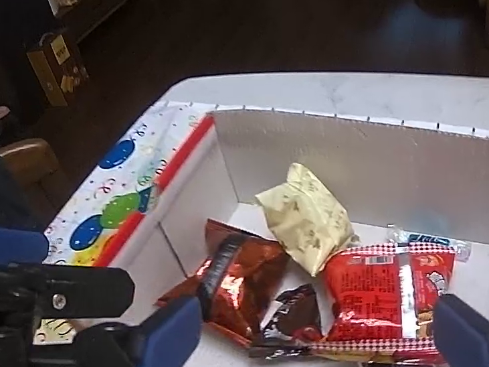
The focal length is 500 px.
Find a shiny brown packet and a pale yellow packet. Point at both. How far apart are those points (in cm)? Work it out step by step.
Shiny brown packet: at (239, 275), depth ≈ 35.7 cm
Pale yellow packet: at (308, 216), depth ≈ 36.8 cm
Gap across the image ≈ 6.6 cm
Depth gap = 36.8 - 35.7 = 1.1 cm
Total distance = √(gap across the image² + depth gap²) = √(6.6² + 1.1²) = 6.7 cm
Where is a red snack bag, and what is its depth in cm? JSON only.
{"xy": [385, 295], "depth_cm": 32.1}
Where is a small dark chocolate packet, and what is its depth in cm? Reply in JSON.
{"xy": [292, 320], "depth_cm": 33.0}
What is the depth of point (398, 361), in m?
0.302
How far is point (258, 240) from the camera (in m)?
0.387
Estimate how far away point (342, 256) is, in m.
0.370
